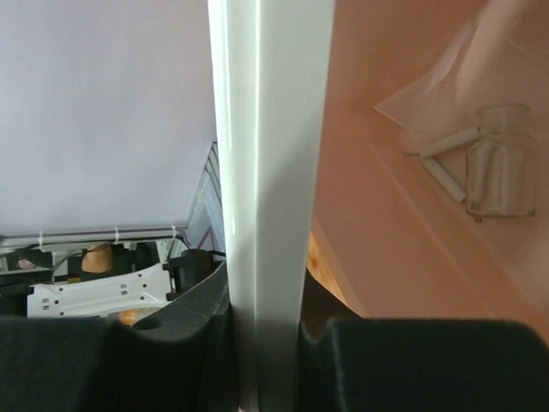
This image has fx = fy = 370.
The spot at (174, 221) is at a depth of 978 millimeters.
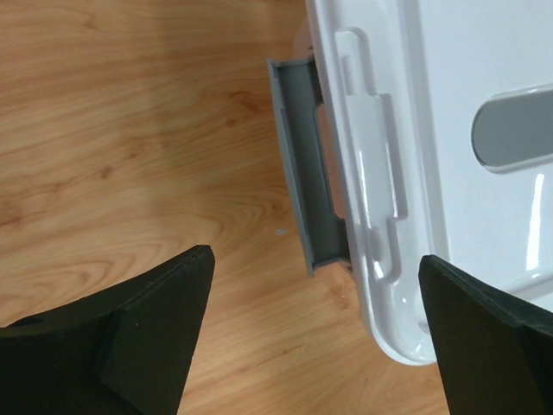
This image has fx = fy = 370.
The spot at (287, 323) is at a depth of 323 millimeters.
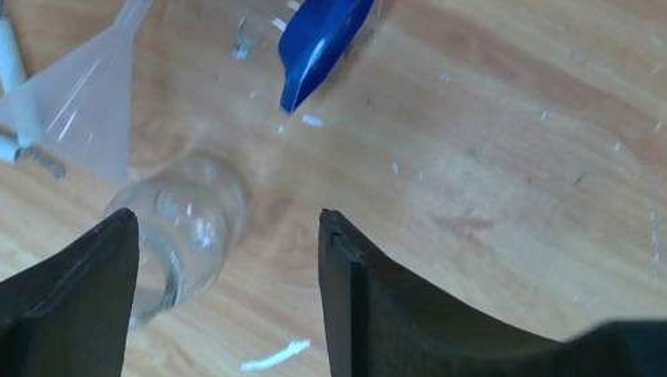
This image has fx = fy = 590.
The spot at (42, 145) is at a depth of 242 millimeters.
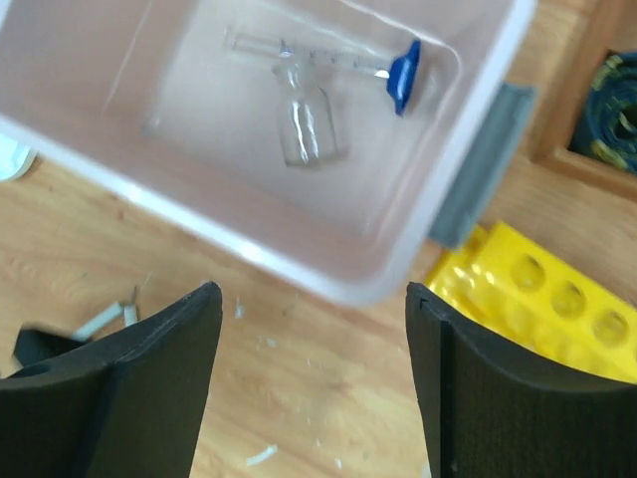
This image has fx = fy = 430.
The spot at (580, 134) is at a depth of 301 millimeters.
